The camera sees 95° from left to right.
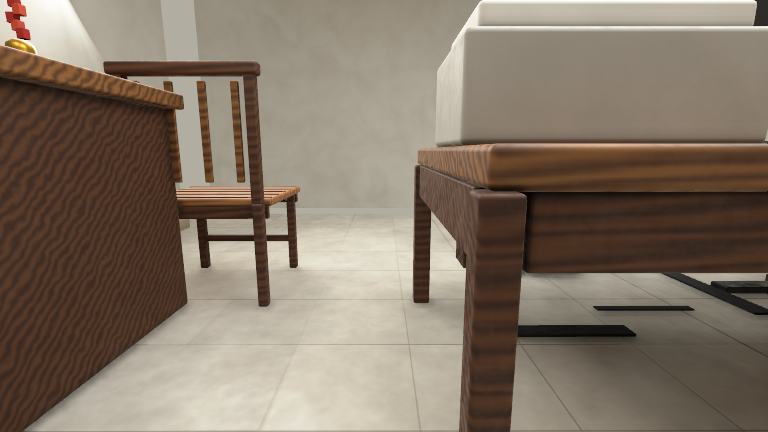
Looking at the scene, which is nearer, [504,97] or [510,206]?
[510,206]

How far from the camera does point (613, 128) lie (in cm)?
84.5

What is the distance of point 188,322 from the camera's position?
162.1 cm

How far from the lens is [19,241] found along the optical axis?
97.4 centimetres

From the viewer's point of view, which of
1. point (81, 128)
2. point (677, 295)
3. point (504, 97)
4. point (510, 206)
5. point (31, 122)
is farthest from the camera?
point (677, 295)

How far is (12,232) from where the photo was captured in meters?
0.956

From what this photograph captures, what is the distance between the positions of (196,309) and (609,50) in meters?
1.913

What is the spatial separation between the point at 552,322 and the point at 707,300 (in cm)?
95.3

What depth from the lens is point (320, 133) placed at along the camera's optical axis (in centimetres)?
469.7

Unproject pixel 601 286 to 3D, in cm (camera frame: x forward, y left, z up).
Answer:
(205.0, -125.2, -40.6)

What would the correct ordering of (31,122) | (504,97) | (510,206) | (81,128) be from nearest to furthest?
(510,206), (504,97), (31,122), (81,128)

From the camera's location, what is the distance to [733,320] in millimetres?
1639

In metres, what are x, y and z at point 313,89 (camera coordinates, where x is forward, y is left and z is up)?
(4.597, 0.910, 1.633)

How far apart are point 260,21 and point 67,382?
4.484 m

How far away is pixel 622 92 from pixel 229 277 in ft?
7.032

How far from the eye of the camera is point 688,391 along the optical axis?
1155 millimetres

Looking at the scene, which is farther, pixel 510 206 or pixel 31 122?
pixel 31 122

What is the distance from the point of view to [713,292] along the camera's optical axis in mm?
1917

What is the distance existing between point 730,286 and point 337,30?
4.457 metres

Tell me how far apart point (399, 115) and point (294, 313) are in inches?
137.87

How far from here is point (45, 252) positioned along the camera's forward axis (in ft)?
3.442

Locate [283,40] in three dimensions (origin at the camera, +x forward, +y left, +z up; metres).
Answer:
(4.490, 1.267, 2.213)

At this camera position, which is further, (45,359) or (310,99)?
(310,99)
